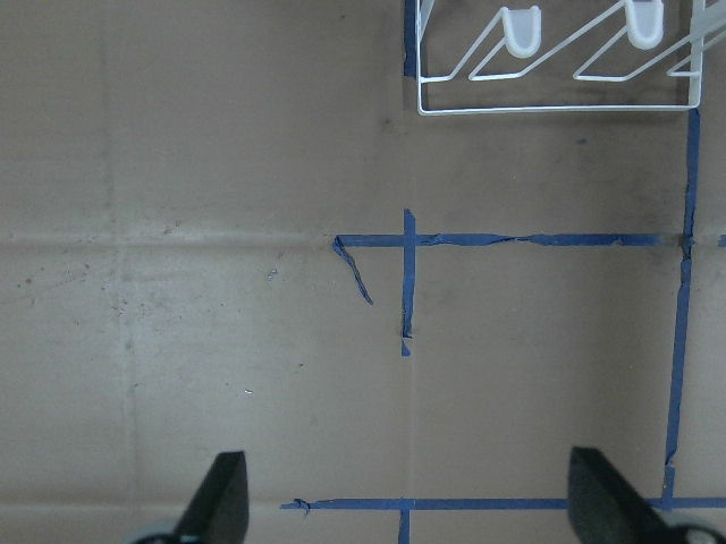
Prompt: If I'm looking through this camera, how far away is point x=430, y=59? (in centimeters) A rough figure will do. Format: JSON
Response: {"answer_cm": 43}

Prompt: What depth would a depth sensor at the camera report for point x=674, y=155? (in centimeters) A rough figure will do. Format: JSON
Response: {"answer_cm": 44}

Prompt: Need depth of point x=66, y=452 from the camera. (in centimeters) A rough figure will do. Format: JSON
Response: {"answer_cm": 48}

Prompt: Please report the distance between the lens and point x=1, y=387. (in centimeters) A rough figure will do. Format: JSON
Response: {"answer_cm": 47}

